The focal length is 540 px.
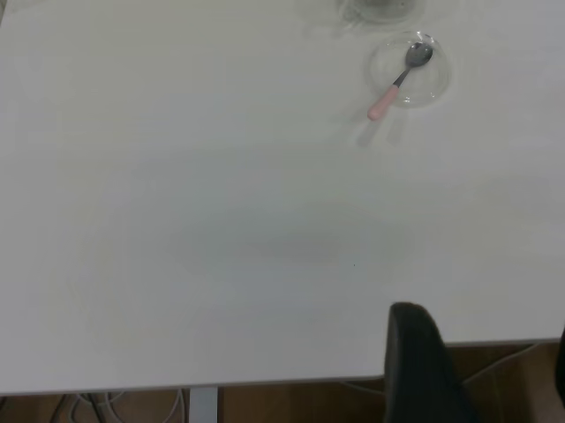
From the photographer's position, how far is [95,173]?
0.538 m

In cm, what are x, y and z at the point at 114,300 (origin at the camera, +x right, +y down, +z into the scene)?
(-15.5, 7.4, 48.5)

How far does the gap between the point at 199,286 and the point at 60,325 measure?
12.4cm

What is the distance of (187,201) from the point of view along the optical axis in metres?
0.522

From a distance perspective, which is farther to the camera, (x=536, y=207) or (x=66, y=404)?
(x=66, y=404)

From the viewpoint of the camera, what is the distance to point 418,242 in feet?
1.631

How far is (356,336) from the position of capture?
465 millimetres

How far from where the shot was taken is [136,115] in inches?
22.21

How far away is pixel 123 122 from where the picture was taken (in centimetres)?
56.1

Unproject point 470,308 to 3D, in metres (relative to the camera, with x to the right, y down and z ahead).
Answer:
(0.157, 0.079, 0.471)

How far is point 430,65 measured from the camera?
0.578m

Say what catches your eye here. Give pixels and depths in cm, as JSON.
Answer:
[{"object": "spoon", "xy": [397, 83], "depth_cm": 56.6}]

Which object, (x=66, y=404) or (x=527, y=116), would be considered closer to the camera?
(x=527, y=116)

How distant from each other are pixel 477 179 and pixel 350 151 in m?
0.123

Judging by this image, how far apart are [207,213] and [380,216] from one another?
0.536 ft

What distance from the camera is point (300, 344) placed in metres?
0.464

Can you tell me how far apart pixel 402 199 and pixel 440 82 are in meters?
0.144
